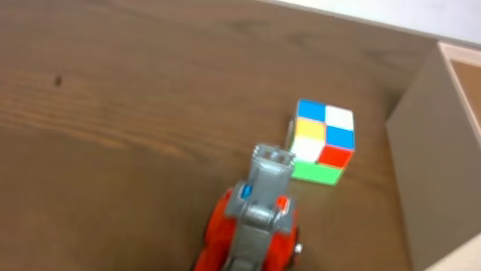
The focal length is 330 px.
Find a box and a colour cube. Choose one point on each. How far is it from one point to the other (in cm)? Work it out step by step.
Box: at (480, 135), depth ≈ 21.4 cm
Colour cube: at (321, 126), depth ≈ 27.1 cm
Gap across the image ≈ 9.5 cm
Depth gap = 27.1 − 21.4 = 5.7 cm
Straight-line distance = √(gap across the image² + depth gap²) = √(9.5² + 5.7²) = 11.1 cm
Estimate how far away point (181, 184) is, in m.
0.27
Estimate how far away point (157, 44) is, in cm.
39.4
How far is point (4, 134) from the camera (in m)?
0.28
